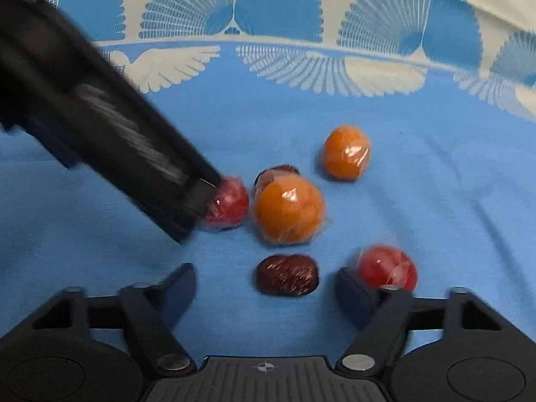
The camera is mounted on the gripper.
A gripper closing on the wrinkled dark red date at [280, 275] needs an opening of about 20 mm.
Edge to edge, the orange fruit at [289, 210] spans 38 mm.
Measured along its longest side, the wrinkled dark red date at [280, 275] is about 31 mm.
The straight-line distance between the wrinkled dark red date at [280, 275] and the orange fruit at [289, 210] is 34 mm.
